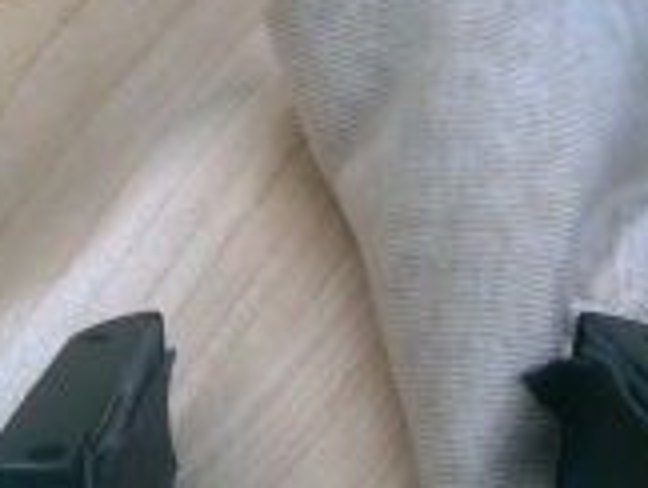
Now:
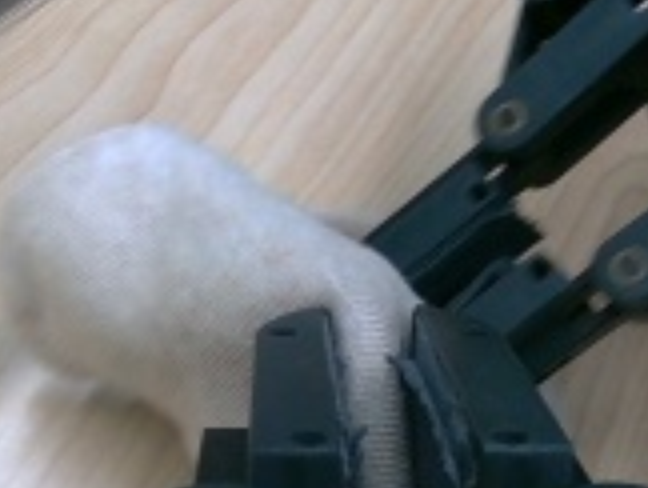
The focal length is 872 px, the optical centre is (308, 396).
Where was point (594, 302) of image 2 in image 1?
moved
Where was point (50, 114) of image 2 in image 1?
out of view
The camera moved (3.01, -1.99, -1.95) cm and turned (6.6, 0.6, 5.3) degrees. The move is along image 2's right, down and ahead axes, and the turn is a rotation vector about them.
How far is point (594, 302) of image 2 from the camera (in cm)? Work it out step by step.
In image 1: it moved, so can't triangulate
Estimated depth ≈ 14.0 cm
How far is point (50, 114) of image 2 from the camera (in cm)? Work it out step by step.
In image 1: out of view, so can't triangulate
Estimated depth ≈ 19.9 cm
